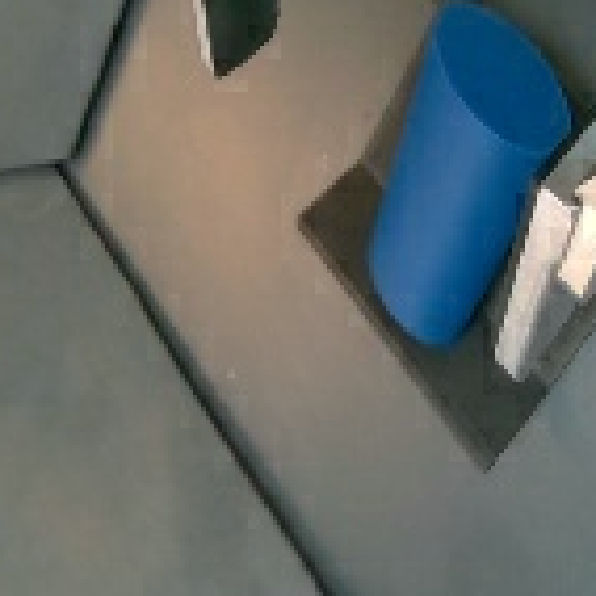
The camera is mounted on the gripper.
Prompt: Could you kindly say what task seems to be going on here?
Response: Possibly handling a cylindrical object

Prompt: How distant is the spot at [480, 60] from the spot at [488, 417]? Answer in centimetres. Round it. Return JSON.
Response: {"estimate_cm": 12}

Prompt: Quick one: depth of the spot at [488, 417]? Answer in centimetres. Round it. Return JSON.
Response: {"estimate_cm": 27}

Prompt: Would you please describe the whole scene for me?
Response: A blue, open-topped cylinder stands on a dark, flat base with pale, angular pieces beside it at the right edge. The surrounding surfaces are greyish, with dark seams running across the left side. A small dark shape with a pale edge pokes in at the top.

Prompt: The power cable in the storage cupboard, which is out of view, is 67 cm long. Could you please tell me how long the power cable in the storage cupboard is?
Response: The power cable in the storage cupboard is 67 cm long.

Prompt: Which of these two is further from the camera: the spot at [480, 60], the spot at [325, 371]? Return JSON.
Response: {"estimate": "spot at [325, 371]"}

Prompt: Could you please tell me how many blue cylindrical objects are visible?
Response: One

